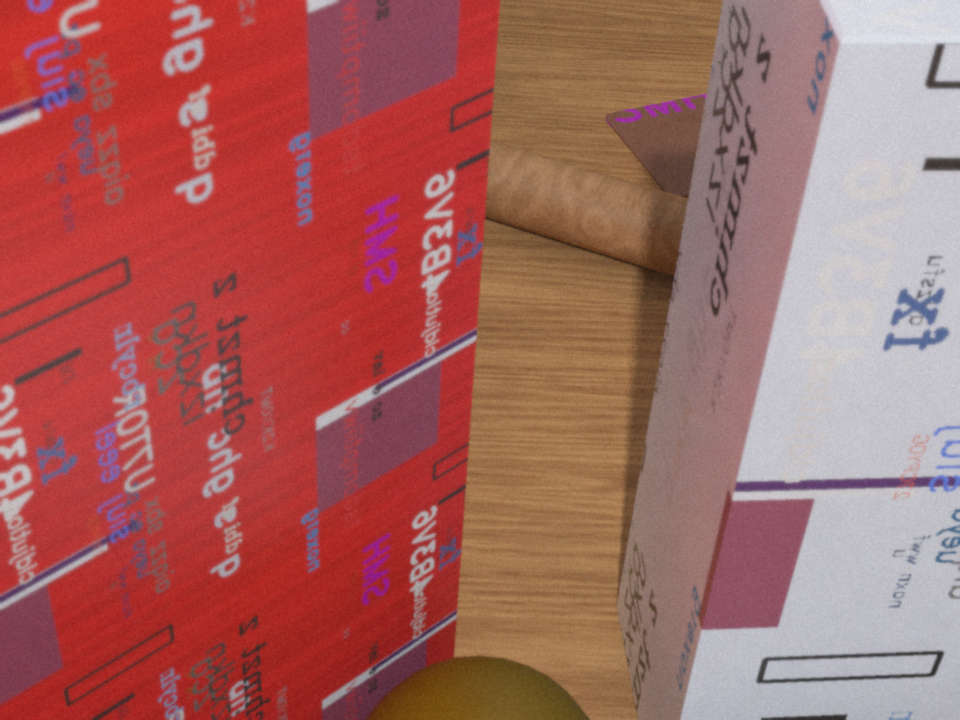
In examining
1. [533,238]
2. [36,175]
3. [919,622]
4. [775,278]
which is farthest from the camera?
[533,238]

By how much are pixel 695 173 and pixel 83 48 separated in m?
0.153

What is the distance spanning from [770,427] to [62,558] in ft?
0.406

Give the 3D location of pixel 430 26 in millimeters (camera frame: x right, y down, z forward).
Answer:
(-8, -51, 244)

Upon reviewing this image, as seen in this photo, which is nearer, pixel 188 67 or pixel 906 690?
pixel 188 67

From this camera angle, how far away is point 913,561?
0.316m

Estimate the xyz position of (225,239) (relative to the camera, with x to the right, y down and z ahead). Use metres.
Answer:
(-0.038, -0.018, 0.238)

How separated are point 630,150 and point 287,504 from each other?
316 mm

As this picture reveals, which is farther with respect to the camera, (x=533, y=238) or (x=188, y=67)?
(x=533, y=238)

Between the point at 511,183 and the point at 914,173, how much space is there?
27.6 centimetres

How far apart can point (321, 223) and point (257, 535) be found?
0.065m

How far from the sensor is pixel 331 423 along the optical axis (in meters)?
0.283

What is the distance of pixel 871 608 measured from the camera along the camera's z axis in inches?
12.78

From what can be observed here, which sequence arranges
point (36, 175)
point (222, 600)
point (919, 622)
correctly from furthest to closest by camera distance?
point (919, 622) → point (222, 600) → point (36, 175)

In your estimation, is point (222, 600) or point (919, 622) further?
point (919, 622)

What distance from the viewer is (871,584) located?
1.048 feet

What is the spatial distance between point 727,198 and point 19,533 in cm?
14.0

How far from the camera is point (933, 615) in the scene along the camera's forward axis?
1.076 feet

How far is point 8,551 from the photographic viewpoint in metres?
0.243

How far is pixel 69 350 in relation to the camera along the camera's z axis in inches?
9.00

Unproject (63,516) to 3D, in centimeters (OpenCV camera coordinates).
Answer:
(-6.4, 2.4, 24.7)

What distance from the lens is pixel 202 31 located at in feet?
0.701

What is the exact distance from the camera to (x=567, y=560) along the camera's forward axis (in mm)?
430
